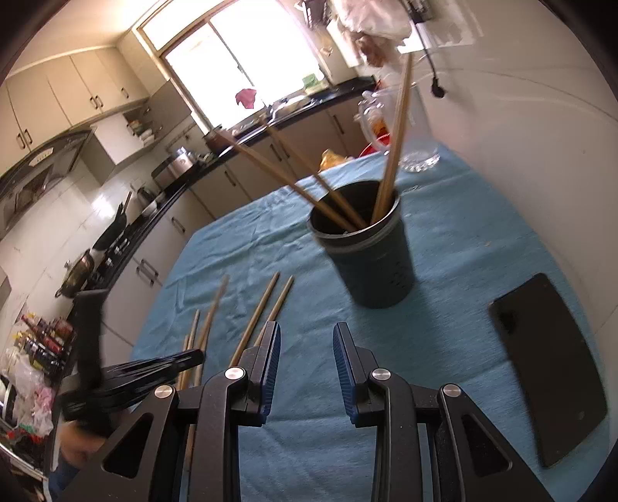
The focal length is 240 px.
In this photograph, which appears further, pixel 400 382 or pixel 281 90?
pixel 281 90

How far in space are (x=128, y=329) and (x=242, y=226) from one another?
2.855 ft

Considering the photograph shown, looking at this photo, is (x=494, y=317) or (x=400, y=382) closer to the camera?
(x=400, y=382)

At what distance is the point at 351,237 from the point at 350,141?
134.1 cm

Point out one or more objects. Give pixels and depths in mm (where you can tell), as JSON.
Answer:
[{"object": "black phone", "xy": [549, 367]}, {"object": "loose chopsticks", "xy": [255, 321], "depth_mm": 288}, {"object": "holder", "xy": [371, 263], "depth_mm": 178}]

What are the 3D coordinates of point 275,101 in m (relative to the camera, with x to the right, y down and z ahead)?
(-0.218, -1.257, 1.473)

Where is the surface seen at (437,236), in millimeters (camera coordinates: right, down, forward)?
(156, -36, 244)

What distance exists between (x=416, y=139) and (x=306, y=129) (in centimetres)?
110.4

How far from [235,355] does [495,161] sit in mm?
596

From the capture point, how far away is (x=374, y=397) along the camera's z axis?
7.2 cm

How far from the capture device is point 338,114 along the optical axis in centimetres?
114.9

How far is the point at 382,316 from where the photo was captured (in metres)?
0.22

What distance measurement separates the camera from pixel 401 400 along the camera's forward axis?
0.06 metres

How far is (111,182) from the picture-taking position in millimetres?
1362

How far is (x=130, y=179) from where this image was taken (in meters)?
1.56

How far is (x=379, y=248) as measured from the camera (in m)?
0.17

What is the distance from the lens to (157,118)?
1551 mm

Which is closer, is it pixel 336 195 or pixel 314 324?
pixel 336 195
